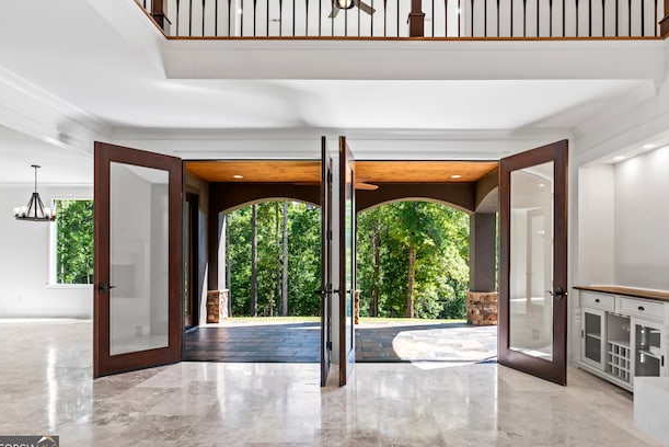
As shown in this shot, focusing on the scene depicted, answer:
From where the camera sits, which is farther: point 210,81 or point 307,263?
point 307,263

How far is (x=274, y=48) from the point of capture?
14.0ft

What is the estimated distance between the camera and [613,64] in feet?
13.8

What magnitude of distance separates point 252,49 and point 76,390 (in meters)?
3.36

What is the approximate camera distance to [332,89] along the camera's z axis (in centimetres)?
453

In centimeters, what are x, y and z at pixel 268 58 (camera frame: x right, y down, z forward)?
(-53, -134, 427)

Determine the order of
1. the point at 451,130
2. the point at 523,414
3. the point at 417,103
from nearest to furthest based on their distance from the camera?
1. the point at 523,414
2. the point at 417,103
3. the point at 451,130

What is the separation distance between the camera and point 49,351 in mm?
6619

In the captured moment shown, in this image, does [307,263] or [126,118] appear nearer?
[126,118]

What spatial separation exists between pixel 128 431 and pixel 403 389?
232 cm

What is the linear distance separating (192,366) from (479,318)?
5.63 m

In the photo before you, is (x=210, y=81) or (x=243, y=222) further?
(x=243, y=222)

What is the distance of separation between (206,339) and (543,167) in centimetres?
507

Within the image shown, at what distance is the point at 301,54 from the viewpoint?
4.27m

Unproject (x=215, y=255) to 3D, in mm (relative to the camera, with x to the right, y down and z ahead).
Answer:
(-2180, 590, 9590)

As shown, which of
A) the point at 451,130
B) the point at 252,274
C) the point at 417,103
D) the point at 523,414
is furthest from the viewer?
the point at 252,274

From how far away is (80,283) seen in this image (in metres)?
10.3

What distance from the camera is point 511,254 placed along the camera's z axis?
5.72m

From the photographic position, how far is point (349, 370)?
5236 millimetres

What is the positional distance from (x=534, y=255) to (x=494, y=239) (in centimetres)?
461

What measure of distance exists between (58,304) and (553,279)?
9.07 metres

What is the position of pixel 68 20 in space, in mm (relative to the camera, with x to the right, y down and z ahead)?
(-1640, -1252, 3248)

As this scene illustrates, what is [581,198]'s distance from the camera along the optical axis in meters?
5.72
